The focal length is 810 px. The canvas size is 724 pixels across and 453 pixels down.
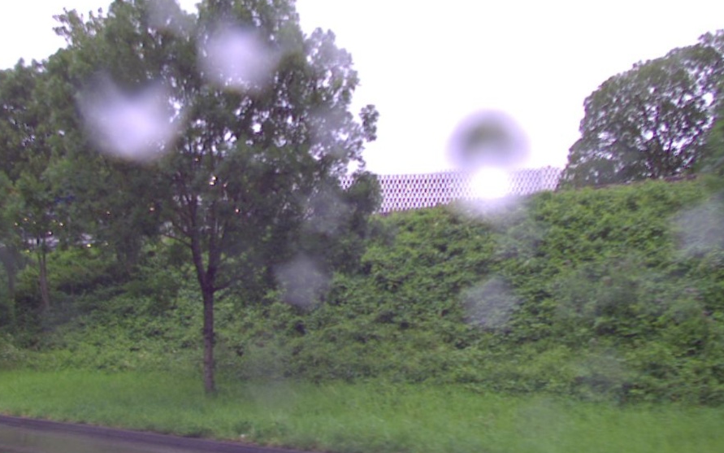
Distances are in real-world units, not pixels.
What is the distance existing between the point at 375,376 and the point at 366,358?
286 cm

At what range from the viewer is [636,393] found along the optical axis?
15193 millimetres

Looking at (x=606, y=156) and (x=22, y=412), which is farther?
(x=606, y=156)

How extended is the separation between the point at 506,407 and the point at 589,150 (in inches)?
1355

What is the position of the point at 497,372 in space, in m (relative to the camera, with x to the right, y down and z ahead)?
(2.87, 3.03, 17.44)

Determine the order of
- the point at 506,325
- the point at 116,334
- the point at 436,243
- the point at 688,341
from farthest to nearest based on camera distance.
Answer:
the point at 116,334
the point at 436,243
the point at 506,325
the point at 688,341

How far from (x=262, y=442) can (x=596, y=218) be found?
15.1m

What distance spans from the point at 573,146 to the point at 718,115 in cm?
3998

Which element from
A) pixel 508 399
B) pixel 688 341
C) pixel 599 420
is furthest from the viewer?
pixel 688 341

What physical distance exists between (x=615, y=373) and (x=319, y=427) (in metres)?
6.54

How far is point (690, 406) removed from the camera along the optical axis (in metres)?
14.6

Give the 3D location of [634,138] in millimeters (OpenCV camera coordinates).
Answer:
(14564, -4481, 46366)

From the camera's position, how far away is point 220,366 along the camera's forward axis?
73.5 feet

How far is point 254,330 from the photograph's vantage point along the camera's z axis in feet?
84.8

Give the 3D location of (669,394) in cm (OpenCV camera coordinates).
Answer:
(566, 306, 1548)

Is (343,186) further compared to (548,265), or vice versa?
(548,265)

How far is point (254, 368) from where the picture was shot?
2214 cm

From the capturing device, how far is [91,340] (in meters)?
29.4

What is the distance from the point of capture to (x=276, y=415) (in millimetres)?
13196

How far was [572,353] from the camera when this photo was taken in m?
18.5

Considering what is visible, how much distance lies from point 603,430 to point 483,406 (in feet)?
11.5

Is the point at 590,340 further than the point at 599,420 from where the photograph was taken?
Yes

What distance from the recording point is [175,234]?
72.3 ft
